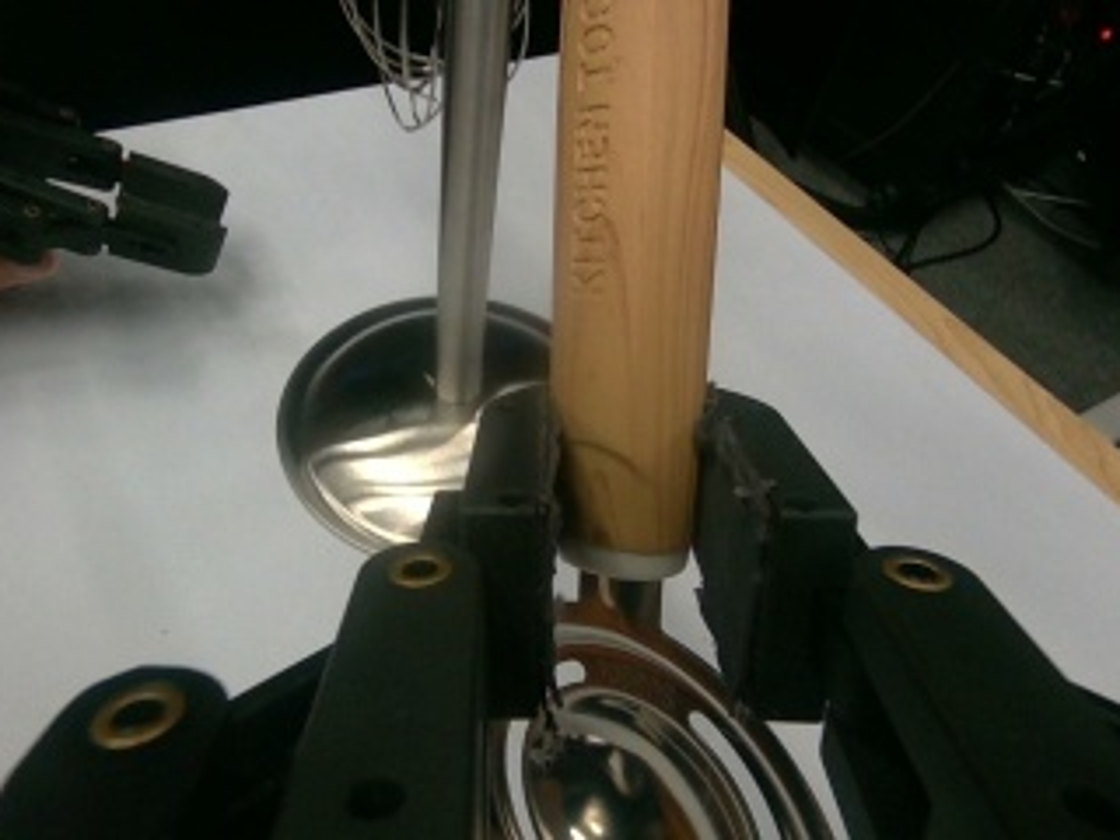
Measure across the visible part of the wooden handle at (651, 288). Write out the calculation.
Real span ≈ 1.9 cm
Edge pixels: (556, 285), (709, 291)
Apparent span = √((709 - 556)² + (291 - 285)²) = 153 px
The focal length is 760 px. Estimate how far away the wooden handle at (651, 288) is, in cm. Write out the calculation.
Depth = focal length × real span / apparent span = 760 × 1.9 / 153 = 9.4 cm
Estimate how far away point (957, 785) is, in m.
0.05
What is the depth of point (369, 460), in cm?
30.9
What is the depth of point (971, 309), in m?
1.45
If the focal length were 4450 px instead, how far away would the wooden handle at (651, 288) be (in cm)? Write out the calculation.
Depth = focal length × real span / apparent span = 4450 × 1.9 / 153 = 55.3 cm
